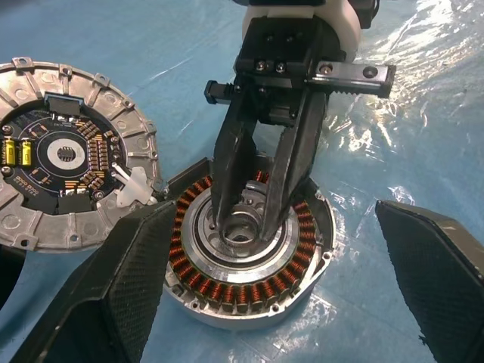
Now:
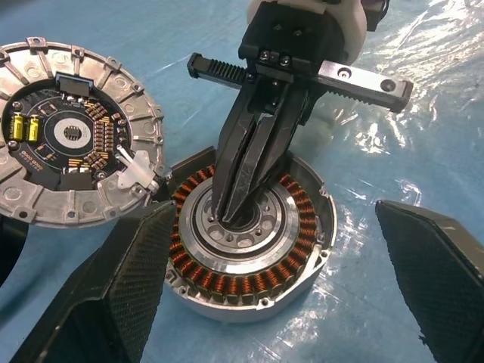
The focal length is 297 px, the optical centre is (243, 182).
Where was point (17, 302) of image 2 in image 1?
[15, 323]
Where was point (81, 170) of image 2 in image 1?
[78, 191]
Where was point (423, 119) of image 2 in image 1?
[414, 125]
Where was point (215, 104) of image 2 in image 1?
[209, 113]
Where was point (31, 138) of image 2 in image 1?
[24, 163]
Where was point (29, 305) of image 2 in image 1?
[28, 325]
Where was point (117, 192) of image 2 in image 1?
[117, 211]
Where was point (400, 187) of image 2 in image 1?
[394, 194]
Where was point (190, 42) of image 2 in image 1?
[182, 49]
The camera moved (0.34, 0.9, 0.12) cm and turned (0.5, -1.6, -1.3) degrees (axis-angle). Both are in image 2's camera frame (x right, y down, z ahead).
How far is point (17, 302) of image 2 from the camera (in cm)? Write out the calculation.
In image 1: (15, 323)
Lens distortion: too large to triangulate
Depth ~ 15.7 cm
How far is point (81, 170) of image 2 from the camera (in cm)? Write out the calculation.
In image 1: (78, 191)
Lens distortion: small
Without the rotation = (78, 191) rotated by (-0.5, 1.6, 1.3) degrees = (88, 190)
Shift in y = 190 - 170 = 20 px
Pixels from centre = 190 - 182 = 8 px
Depth = (focal length * move down - pixels from centre * move ahead) / shift = (297 * 0.9 - 8 * 0.12) / 20 = (267.3 - 0.96) / 20 = 266.34 / 20 = 13.3 cm
